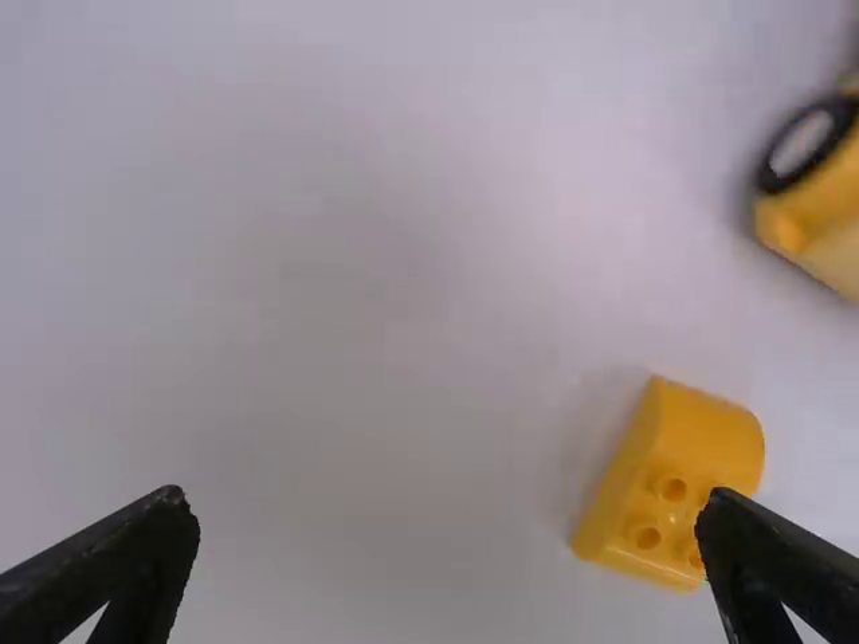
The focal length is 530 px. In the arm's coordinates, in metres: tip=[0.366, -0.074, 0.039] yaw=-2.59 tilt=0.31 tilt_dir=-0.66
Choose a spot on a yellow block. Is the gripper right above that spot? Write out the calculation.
Yellow block: at (670, 483)
Spot straight below the gripper: (467, 401)
Offset right in the picture: about 0.057 m
Offset up in the picture: about -0.016 m
Picture right, in the arm's axes = (cos(yaw), sin(yaw)) = (cos(-2.59), sin(-2.59)) = (-0.852, -0.524)
Picture up, in the arm's axes = (-sin(yaw), cos(yaw)) = (0.524, -0.852)
Move = offset right * picture right + offset up * picture up = 0.057 * (-0.852, -0.524) + (-0.016) * (0.524, -0.852) = (-0.057, -0.016) m
New position = tip + move = (0.366, -0.074) + (-0.057, -0.016) = (0.309, -0.090) m
Length of the move = sqrt((-0.057)^2 + (-0.016)^2) = 0.059 m
Lined up (within 0.02 m)? 0.059 >= 0.02, so no
